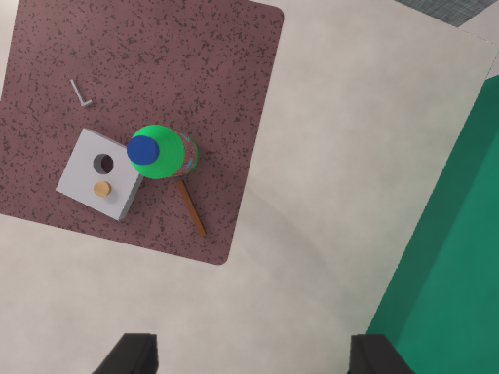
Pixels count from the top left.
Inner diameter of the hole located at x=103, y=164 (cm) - 3.0 centimetres
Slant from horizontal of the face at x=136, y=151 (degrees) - 0 degrees
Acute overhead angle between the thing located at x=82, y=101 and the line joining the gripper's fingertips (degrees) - 66 degrees
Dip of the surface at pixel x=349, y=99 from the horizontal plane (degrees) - 0 degrees
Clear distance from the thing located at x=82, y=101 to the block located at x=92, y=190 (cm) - 3.3 centimetres
